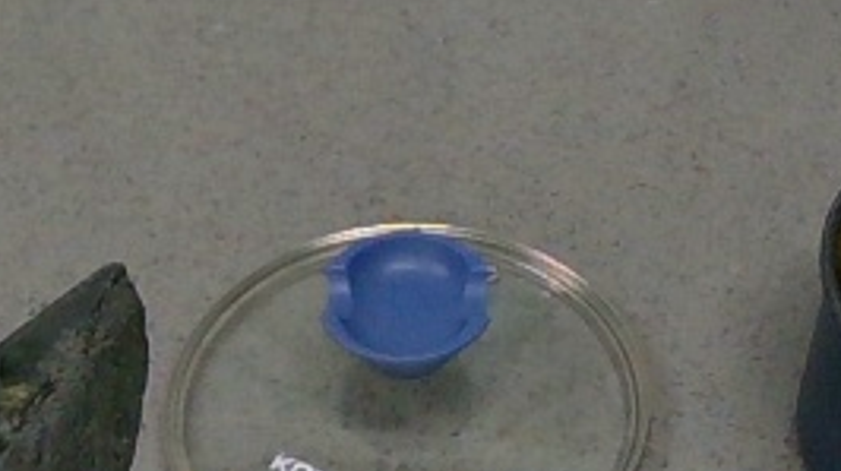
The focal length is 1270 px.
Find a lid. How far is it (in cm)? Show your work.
Position in the image: (409, 409)
Edge pixels: (165, 417), (646, 417)
Apparent size = 646 − 165 = 481 px
Actual size ≈ 16.8 cm
Depth = focal length × actual size ÷ apparent size = 1270 × 16.8 ÷ 481 = 44.4 cm
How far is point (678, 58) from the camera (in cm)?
65.6
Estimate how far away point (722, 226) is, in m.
0.546
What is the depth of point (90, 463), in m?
0.087
